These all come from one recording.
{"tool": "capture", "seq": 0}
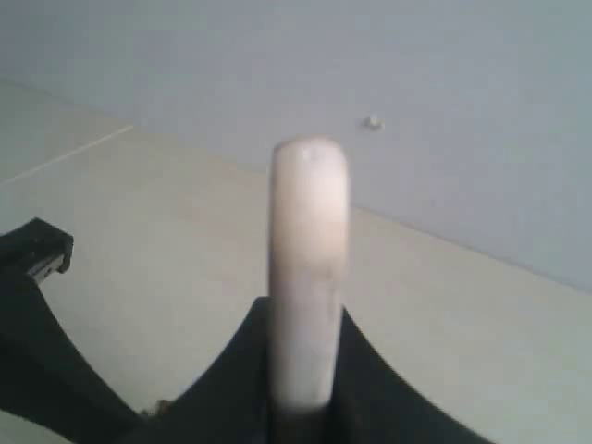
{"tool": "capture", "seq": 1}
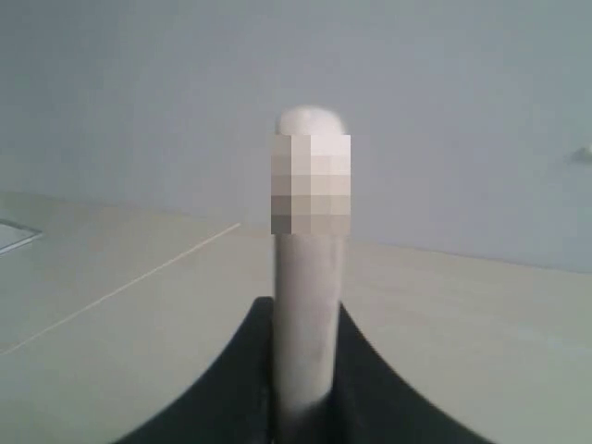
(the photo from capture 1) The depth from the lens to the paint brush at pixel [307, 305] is 3.0 inches.
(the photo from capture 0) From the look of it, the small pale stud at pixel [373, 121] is 21.4 inches from the camera.
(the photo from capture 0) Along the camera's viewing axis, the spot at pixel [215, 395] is 3.0 inches out.
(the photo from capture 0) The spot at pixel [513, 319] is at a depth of 18.2 inches.
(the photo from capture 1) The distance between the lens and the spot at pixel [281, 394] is 3.4 inches.
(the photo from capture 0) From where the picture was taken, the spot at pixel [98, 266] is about 22.3 inches away.
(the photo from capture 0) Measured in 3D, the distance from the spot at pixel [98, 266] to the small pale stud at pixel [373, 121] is 14.9 inches.
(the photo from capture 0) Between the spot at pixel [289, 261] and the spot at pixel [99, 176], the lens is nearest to the spot at pixel [289, 261].
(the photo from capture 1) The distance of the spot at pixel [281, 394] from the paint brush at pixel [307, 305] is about 0.8 inches.
